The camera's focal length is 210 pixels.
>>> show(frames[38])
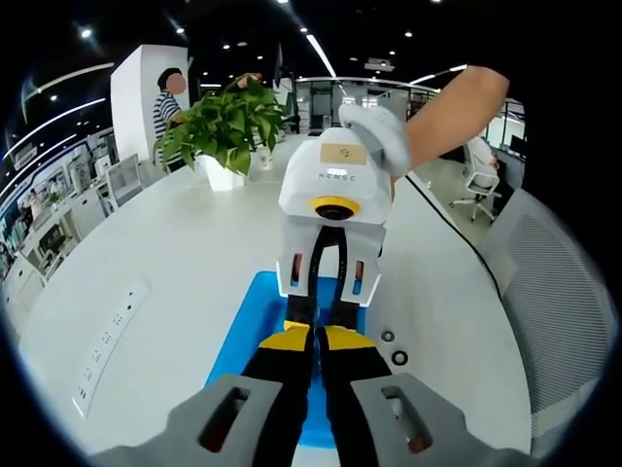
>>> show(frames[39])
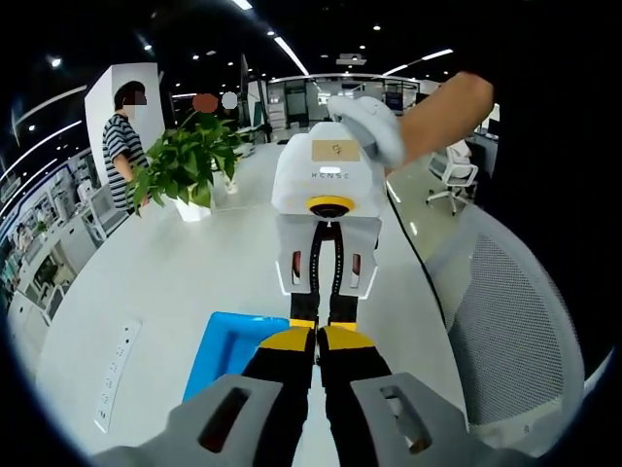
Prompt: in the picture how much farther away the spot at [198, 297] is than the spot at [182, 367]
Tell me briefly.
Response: 12.3 cm, approximately.

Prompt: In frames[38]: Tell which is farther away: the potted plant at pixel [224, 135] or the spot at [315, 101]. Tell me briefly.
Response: The spot at [315, 101].

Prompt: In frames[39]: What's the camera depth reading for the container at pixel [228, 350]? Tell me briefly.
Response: 25.9 cm.

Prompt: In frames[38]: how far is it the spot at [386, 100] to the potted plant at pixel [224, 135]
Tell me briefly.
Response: Best guess: 568.7 cm.

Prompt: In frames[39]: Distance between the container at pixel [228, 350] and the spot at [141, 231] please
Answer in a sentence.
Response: I'd say 67.1 cm.

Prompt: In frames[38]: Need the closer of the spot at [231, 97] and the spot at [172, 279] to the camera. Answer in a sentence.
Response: The closer one is the spot at [172, 279].

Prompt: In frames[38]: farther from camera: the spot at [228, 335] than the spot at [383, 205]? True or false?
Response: true

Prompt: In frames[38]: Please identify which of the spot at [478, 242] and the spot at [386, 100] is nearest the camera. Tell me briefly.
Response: The spot at [478, 242].

